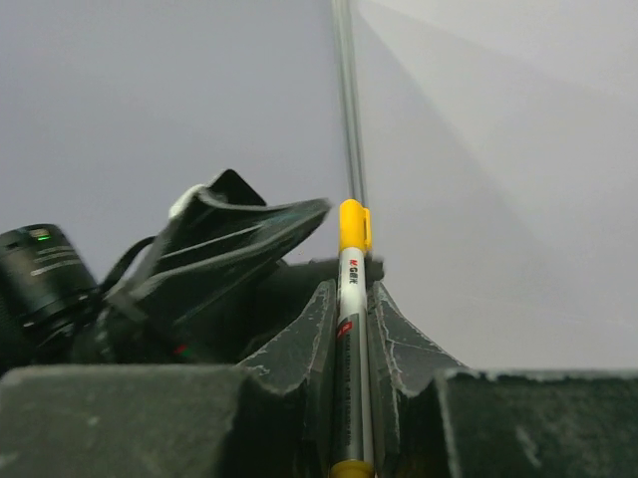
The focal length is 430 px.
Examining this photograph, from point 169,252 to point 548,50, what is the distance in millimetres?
667

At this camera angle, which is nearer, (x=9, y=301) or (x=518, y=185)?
(x=9, y=301)

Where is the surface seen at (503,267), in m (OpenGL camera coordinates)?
(0.338, -0.052, -0.757)

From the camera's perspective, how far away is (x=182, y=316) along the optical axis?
18.6cm

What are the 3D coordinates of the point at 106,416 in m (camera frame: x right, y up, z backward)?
(-0.016, -0.013, -0.034)

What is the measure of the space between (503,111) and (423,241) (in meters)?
0.310

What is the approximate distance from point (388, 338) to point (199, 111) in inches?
32.66

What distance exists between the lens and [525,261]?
28.35 inches

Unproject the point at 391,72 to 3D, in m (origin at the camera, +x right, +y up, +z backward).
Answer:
(0.151, 0.345, -0.879)

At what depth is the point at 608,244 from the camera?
23.99 inches

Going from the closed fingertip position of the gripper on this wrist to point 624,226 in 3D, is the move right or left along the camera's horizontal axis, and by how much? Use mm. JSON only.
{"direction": "right", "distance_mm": 434}

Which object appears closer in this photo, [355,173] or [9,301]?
[9,301]

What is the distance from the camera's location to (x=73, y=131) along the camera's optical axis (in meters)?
0.833

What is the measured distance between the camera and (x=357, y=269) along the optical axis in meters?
0.157

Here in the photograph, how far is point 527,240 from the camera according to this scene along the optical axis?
711 mm

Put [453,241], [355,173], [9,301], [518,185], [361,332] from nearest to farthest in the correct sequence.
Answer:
[361,332]
[9,301]
[518,185]
[453,241]
[355,173]

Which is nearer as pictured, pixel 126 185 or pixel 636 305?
pixel 636 305

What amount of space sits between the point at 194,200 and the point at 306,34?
78.7 cm

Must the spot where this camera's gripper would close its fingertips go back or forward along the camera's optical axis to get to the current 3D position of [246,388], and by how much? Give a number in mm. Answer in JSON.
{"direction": "back", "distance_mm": 112}

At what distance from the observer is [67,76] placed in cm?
82.2

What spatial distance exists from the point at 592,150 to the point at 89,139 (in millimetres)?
864

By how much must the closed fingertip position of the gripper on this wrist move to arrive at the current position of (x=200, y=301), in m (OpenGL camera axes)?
(-0.061, -0.009, -0.035)

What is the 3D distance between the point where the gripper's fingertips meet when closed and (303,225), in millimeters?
38

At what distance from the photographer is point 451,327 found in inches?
34.57

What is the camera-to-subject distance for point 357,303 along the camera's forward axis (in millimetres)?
133

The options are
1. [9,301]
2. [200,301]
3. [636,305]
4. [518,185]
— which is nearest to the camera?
[200,301]

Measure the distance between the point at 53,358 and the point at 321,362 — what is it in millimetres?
225
